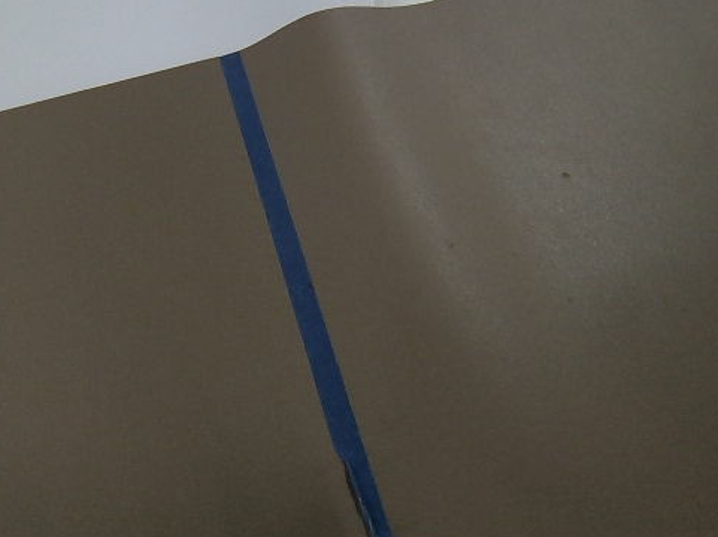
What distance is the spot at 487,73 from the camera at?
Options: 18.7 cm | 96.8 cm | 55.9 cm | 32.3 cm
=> 32.3 cm
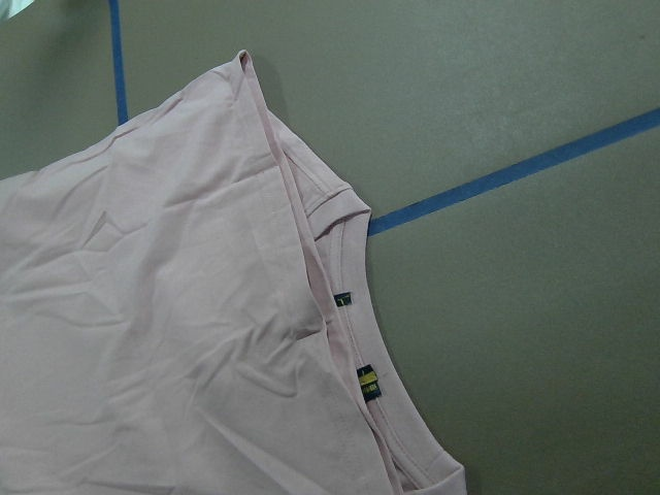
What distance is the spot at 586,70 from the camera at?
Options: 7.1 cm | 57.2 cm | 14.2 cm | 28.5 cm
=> 28.5 cm
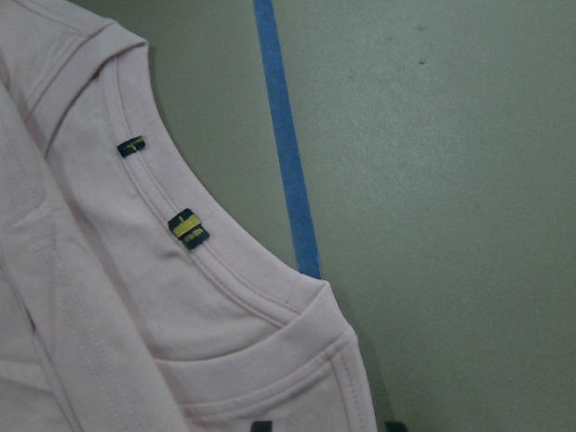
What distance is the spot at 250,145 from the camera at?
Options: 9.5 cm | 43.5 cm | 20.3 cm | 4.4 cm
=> 20.3 cm
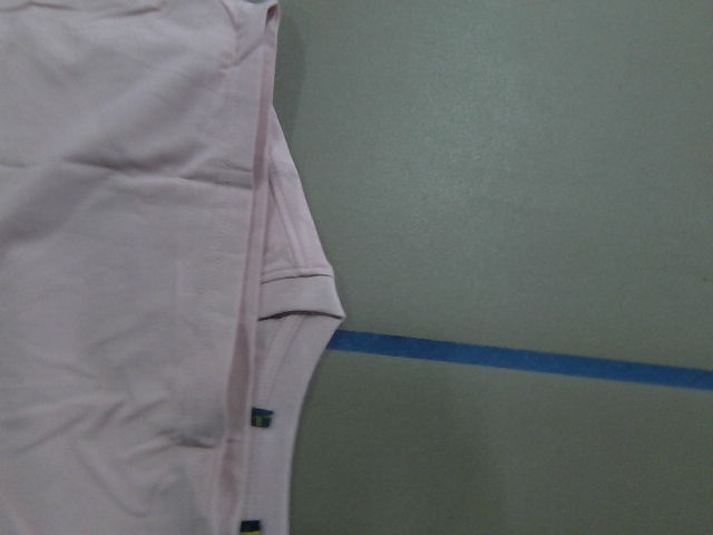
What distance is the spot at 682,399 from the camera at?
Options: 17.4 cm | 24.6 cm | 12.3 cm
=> 24.6 cm
